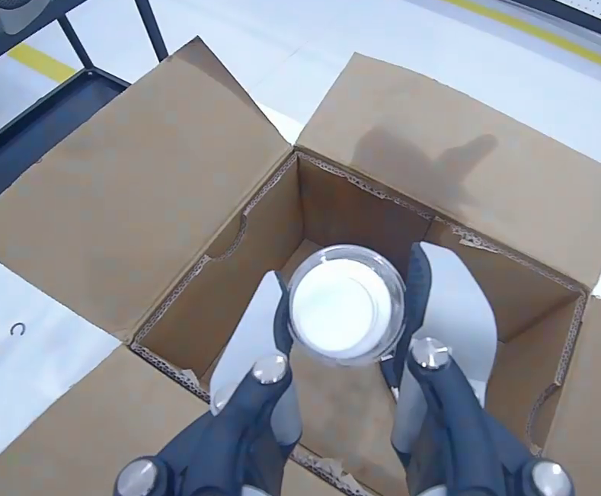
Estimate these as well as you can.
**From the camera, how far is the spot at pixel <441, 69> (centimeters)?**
~157.2 centimeters

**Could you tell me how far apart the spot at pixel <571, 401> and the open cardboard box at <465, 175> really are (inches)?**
~8.0 inches

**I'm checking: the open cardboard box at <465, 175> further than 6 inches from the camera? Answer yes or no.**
yes

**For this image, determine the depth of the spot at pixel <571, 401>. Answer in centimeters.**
~23.5 centimeters

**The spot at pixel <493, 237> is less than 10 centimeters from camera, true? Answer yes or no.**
no

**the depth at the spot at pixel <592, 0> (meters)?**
~1.573 meters

